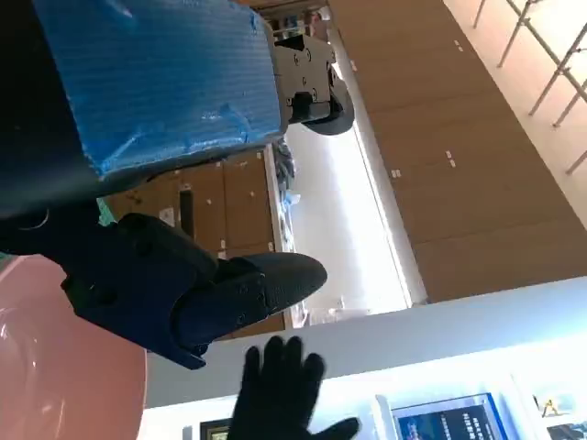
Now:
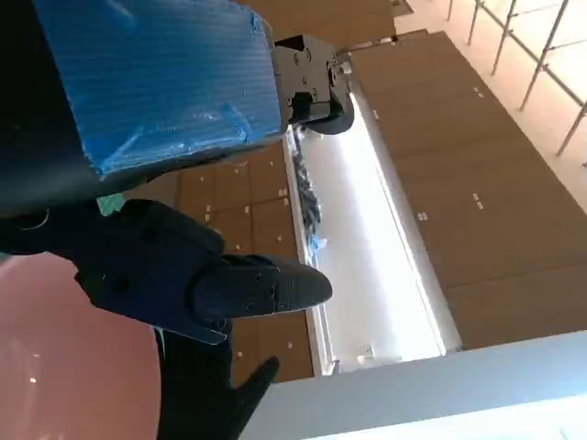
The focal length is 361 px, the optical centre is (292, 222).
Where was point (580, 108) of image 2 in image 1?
[556, 66]
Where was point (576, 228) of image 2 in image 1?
[541, 188]
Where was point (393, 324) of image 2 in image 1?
[364, 278]
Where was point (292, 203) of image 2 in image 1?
[265, 158]
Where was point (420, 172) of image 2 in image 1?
[396, 129]
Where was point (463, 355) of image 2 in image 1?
[428, 308]
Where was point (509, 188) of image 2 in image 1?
[482, 146]
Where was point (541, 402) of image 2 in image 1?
[496, 351]
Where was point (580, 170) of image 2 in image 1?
[550, 130]
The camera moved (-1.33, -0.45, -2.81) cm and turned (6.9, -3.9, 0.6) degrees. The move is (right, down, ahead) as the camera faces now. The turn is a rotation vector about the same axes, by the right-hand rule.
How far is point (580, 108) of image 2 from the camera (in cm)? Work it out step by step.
Same point in image 1: (556, 66)
Lens distortion: small
With the camera's turn undone = (556, 66) rotated by (-6.9, 3.9, -0.6) degrees = (581, 106)
Shift in y = 106 - 108 = -2 px, too small to triangulate
Estimated depth: about 259.1 cm
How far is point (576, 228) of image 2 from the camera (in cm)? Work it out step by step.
Same point in image 1: (541, 188)
Lens distortion: small
With the camera's turn undone = (541, 188) rotated by (-6.9, 3.9, -0.6) degrees = (578, 228)
Shift in x = 578 - 576 = 2 px, too small to triangulate
Estimated depth: about 177.1 cm
